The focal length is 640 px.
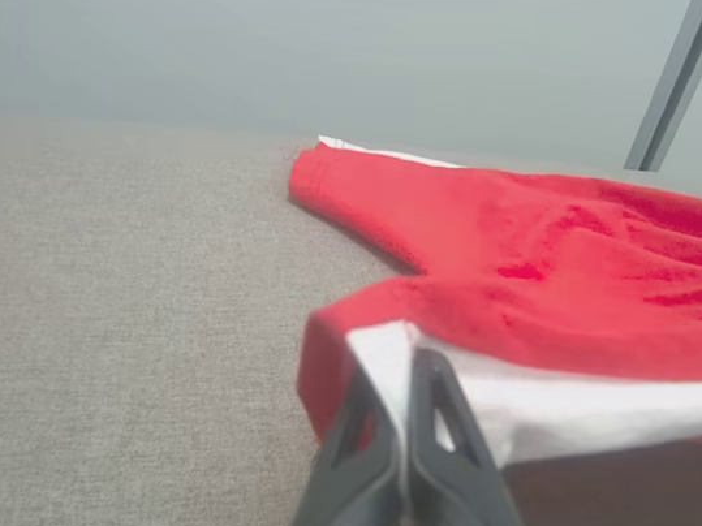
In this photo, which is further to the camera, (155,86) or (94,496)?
(155,86)

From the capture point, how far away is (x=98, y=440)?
0.689ft

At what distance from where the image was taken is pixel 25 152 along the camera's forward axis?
371 mm

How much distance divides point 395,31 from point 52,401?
1.946 feet

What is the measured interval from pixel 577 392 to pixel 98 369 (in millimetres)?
173

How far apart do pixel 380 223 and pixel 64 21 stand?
18.94 inches

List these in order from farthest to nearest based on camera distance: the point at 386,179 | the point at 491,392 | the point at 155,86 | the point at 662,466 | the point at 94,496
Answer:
1. the point at 155,86
2. the point at 386,179
3. the point at 662,466
4. the point at 94,496
5. the point at 491,392

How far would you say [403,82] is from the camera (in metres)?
0.74

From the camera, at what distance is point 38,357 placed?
9.22 inches

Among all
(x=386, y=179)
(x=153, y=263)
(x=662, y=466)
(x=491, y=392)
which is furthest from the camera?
(x=386, y=179)

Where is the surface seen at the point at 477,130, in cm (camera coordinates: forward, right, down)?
(79.8, 15.7, -16.5)

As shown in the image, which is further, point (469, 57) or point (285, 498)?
point (469, 57)

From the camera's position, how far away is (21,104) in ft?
2.23

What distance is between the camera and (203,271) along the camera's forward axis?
11.39 inches

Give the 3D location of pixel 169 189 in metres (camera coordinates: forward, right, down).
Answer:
(0.353, -0.096, -0.039)

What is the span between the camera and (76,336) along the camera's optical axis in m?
0.24

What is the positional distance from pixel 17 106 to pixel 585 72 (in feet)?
2.11

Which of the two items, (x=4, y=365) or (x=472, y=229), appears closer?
(x=4, y=365)

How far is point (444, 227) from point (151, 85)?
0.47 meters

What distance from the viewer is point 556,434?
4.58 inches

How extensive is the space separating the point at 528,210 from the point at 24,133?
29.6 cm

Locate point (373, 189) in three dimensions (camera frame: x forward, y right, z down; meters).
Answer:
(0.358, 0.012, -0.041)

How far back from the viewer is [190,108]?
0.71m
